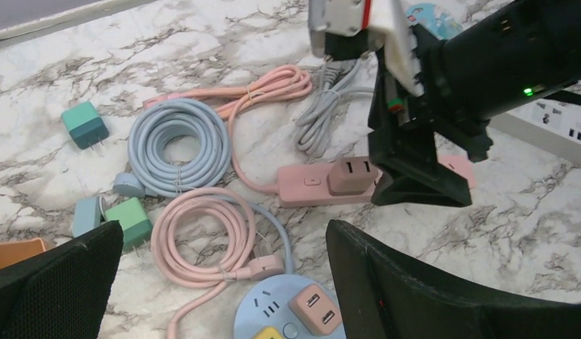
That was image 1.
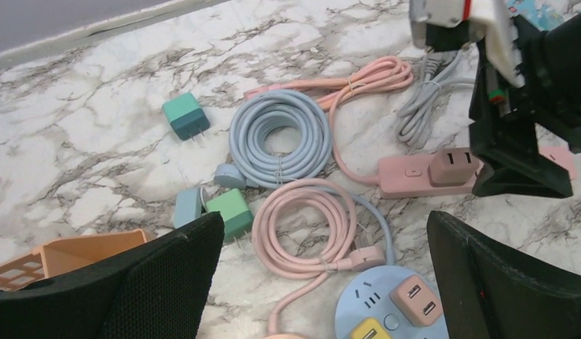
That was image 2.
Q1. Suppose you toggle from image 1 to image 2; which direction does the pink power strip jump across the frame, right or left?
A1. right

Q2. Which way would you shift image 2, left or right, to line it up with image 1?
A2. left

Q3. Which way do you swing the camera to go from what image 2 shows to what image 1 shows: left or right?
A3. right

